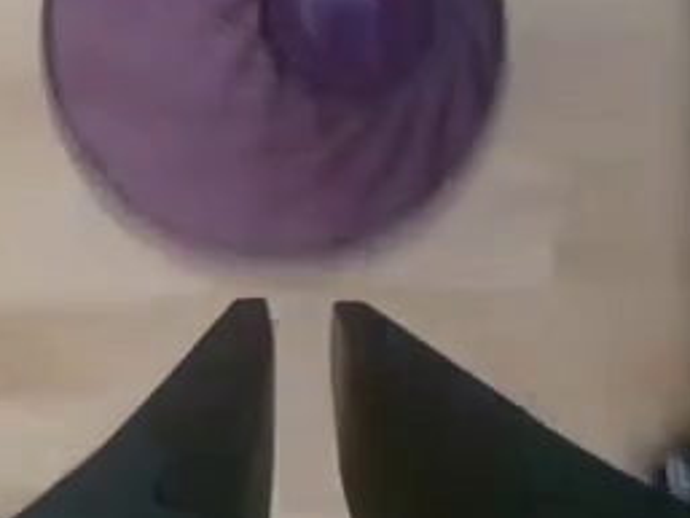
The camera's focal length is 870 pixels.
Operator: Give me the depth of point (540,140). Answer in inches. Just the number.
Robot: 12.1
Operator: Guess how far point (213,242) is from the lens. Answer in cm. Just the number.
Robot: 33.4
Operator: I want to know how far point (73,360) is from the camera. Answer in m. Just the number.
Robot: 0.360
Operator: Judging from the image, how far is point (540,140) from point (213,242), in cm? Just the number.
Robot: 12.6
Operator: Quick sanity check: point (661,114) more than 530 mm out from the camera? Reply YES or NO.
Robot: NO
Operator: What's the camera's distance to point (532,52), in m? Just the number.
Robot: 0.299
